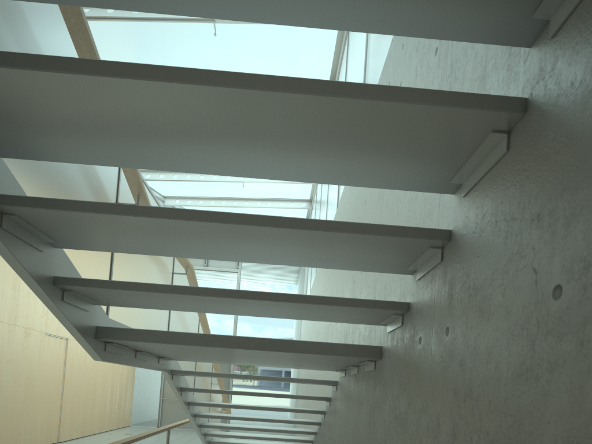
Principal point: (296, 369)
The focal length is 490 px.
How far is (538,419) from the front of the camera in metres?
1.01

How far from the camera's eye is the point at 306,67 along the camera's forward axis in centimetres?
735

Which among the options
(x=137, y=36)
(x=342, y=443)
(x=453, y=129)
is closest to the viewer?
(x=453, y=129)

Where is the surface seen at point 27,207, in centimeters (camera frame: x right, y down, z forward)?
(-87, -52, 159)

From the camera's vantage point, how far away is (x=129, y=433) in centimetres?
1205

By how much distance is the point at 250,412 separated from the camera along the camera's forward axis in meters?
14.3

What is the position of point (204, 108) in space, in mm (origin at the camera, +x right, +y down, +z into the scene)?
(-228, -652, 1231)

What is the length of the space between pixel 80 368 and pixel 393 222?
9.26 metres

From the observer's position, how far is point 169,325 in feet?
14.1

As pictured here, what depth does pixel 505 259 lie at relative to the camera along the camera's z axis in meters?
1.22

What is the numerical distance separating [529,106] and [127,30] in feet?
23.7

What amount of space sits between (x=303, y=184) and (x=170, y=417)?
7.43m

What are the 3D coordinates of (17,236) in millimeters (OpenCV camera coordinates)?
(-996, -474, 1754)

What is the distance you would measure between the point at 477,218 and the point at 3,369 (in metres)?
7.79

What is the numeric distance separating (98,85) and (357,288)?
2669 millimetres

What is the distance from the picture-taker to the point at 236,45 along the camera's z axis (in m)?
6.86

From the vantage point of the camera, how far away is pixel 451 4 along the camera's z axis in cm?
105

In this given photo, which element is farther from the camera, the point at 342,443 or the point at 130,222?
the point at 342,443

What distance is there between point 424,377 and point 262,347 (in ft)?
3.36

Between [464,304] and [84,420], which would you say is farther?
[84,420]

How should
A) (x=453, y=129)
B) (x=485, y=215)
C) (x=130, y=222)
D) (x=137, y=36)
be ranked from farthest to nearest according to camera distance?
(x=137, y=36) > (x=130, y=222) > (x=485, y=215) > (x=453, y=129)

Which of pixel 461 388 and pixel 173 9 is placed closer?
pixel 173 9

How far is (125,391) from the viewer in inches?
528
